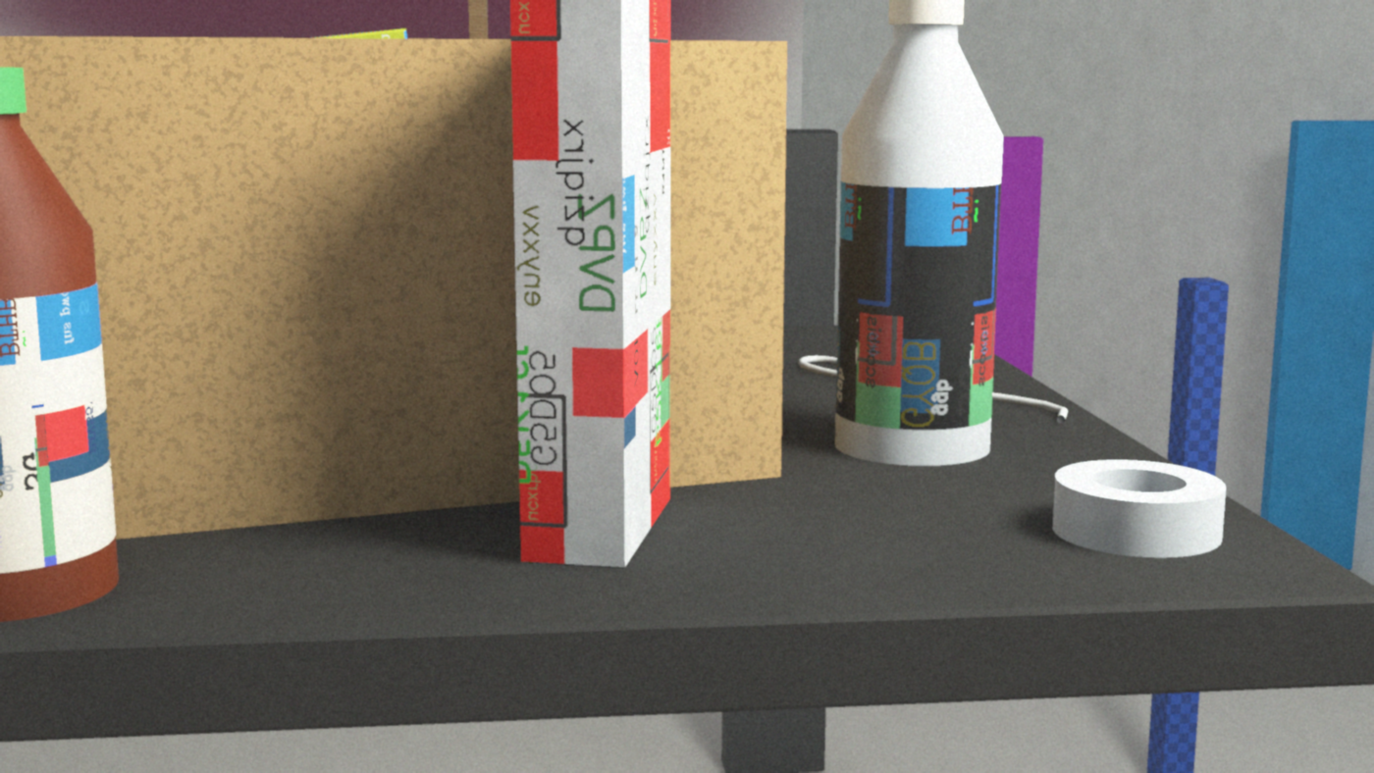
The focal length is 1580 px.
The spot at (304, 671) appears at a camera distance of 460 millimeters.
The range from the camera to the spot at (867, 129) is 636 millimeters.
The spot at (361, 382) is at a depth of 567 millimeters.
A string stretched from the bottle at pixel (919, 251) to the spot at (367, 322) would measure 220 millimeters.
